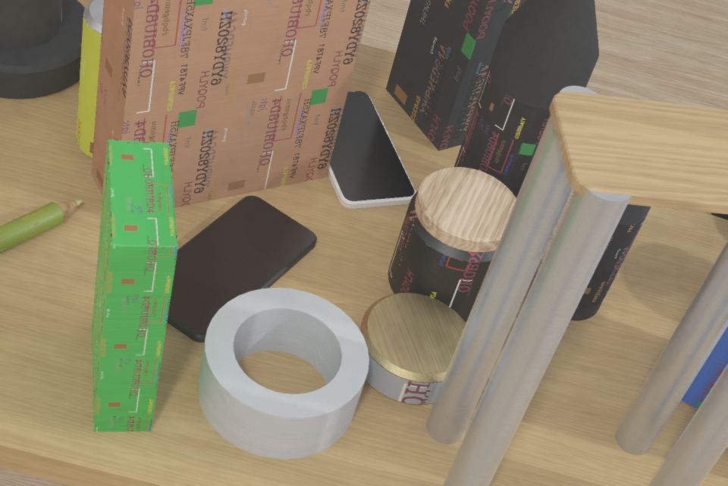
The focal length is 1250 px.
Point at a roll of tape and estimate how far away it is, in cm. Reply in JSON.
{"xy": [268, 411], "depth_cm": 82.7}
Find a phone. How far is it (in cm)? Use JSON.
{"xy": [366, 159], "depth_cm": 108.5}
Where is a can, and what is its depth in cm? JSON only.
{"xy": [409, 345], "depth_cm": 91.0}
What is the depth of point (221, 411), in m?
0.849
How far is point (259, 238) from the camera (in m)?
0.992
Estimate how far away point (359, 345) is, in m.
0.882
